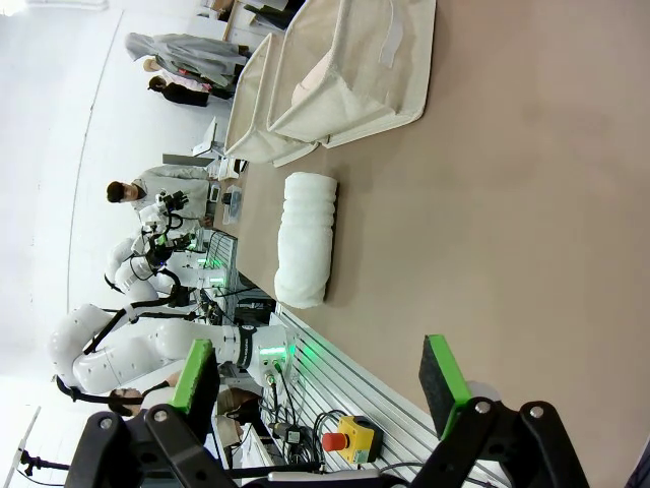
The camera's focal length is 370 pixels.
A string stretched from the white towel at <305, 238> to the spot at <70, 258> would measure 4.98 m.
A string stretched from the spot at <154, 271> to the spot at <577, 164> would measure 1.20 m.
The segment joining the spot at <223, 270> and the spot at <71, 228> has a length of 3.48 m.
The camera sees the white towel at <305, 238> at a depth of 0.55 m.
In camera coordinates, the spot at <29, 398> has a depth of 3.05 m.
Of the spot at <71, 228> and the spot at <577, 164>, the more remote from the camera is the spot at <71, 228>.
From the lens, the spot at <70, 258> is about 4.16 m away.
